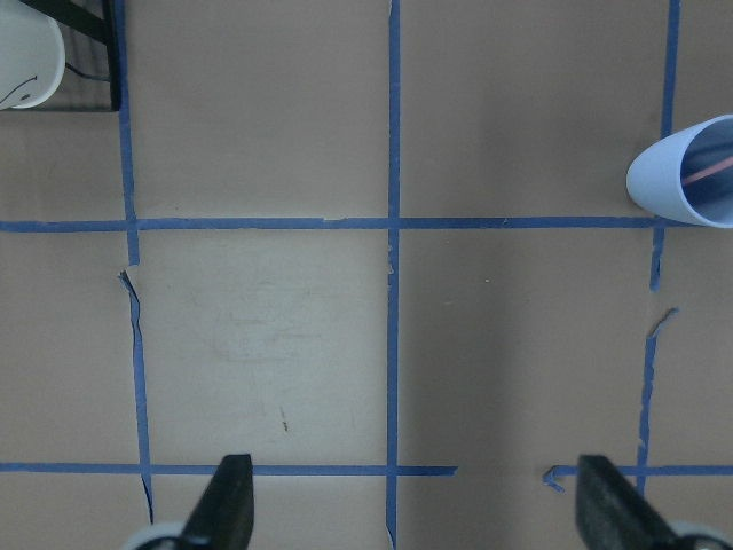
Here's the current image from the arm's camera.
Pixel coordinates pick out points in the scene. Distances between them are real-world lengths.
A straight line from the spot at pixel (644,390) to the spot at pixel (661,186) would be 0.206 metres long.
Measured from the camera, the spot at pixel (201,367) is 0.507 metres away.
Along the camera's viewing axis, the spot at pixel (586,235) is 0.485 metres out.
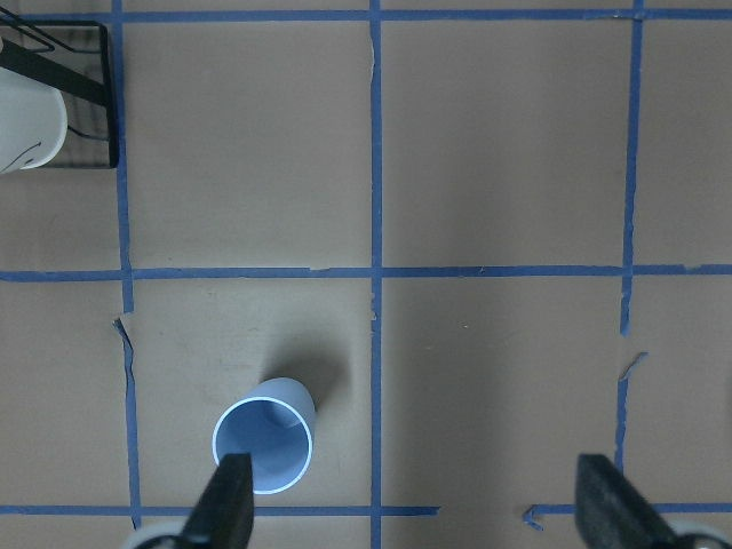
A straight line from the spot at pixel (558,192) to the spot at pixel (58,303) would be 0.494 metres long.
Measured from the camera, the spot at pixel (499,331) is 0.516 metres away.
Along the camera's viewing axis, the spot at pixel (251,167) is 0.504 metres out.
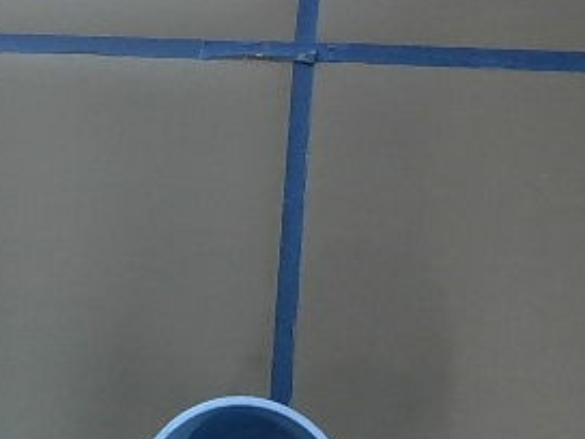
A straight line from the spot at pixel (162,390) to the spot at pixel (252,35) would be 0.174 metres long.
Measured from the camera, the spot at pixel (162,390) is 0.457 metres away.
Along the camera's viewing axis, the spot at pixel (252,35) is 0.481 metres out.
